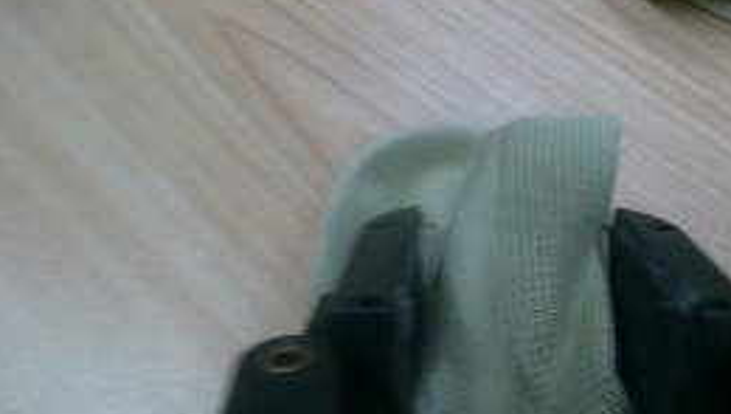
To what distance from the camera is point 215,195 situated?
13.6 centimetres

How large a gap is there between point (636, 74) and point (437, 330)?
0.275ft

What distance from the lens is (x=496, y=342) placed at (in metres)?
0.09

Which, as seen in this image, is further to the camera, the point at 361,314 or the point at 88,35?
the point at 88,35

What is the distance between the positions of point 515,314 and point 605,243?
18 millimetres

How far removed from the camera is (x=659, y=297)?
0.236 feet

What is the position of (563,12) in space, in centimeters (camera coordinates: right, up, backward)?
(4.9, 4.8, -14.6)

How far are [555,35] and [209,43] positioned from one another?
8.3 centimetres

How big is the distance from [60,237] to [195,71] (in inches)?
1.87

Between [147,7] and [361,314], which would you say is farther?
[147,7]

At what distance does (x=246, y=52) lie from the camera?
15.3cm

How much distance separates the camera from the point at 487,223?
92mm

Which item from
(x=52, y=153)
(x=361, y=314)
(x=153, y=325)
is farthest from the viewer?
(x=52, y=153)

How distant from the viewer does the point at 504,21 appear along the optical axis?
14.7cm

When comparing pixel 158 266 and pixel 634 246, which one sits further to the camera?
pixel 158 266

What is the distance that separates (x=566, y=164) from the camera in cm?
8.9

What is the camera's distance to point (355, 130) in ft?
0.45

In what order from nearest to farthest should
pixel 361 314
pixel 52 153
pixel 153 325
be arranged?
pixel 361 314 → pixel 153 325 → pixel 52 153

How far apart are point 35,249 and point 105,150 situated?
25mm

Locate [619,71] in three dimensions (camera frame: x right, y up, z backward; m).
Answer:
(0.059, 0.031, -0.136)

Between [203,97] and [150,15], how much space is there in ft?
0.10

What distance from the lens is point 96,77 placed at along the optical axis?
0.15 m

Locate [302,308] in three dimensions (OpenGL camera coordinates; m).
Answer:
(-0.012, -0.019, -0.119)
